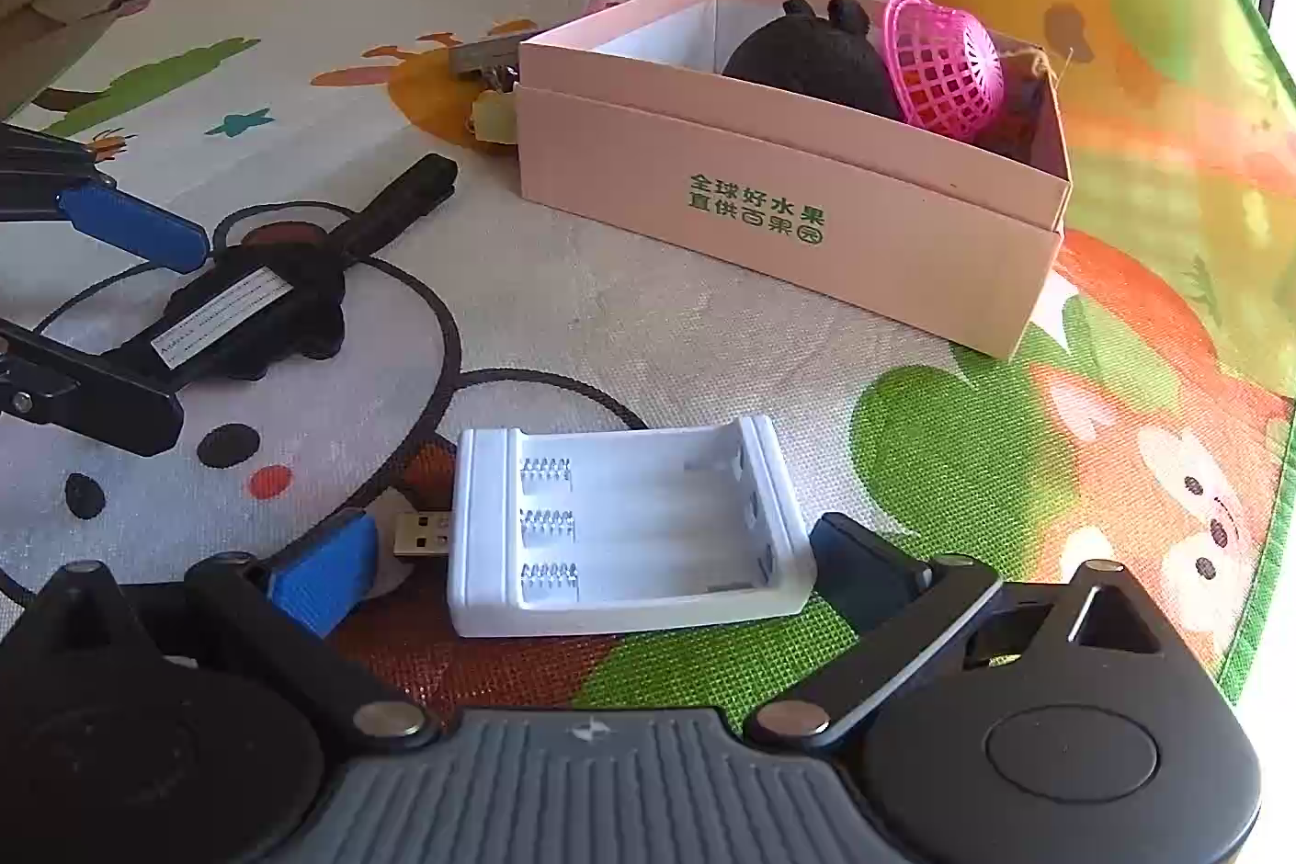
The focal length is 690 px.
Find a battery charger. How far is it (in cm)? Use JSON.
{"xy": [628, 526], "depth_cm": 13.7}
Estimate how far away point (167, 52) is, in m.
0.55
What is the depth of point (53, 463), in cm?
16.6
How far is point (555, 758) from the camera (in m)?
0.05
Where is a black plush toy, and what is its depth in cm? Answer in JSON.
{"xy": [812, 57], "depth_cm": 24.6}
